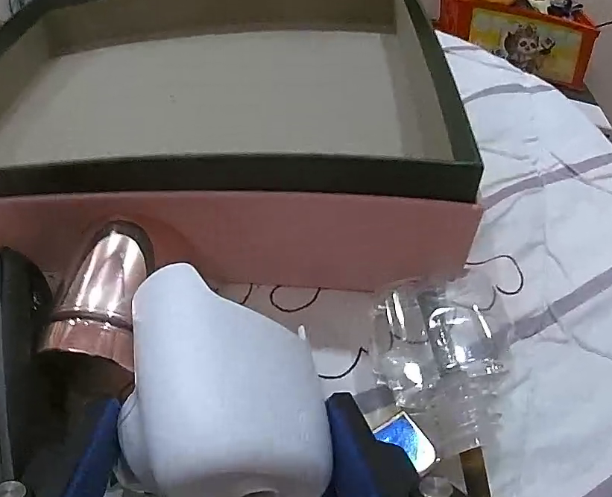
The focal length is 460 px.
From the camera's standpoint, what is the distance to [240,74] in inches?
10.56

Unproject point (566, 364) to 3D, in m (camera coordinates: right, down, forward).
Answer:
(0.098, 0.039, 0.147)

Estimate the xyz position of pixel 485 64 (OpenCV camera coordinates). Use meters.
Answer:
(0.125, -0.123, 0.277)

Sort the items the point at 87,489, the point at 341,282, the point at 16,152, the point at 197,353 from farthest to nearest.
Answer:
the point at 16,152
the point at 341,282
the point at 197,353
the point at 87,489

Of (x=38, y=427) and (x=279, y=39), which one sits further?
(x=279, y=39)

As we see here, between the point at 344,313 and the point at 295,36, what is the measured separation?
0.219 m

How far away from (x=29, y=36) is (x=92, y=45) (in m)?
0.053

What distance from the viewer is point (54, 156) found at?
8.99 inches

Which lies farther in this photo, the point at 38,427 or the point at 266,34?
the point at 266,34

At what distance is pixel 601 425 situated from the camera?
5.17 inches

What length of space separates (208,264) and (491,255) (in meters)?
0.113

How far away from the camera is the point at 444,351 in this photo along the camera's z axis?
0.487 ft

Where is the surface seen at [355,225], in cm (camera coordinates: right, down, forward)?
(1.6, -0.7, 14.5)

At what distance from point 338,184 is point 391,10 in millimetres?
228

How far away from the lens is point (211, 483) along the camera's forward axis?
8.6cm

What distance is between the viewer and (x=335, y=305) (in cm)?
16.7

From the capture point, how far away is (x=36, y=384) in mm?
114

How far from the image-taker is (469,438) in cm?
12.2

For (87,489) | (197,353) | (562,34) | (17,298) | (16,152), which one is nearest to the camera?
(87,489)

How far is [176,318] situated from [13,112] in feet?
0.872

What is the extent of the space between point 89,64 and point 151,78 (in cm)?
7.1

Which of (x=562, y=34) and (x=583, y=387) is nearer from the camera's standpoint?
(x=583, y=387)

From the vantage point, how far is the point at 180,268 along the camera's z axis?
0.113 meters
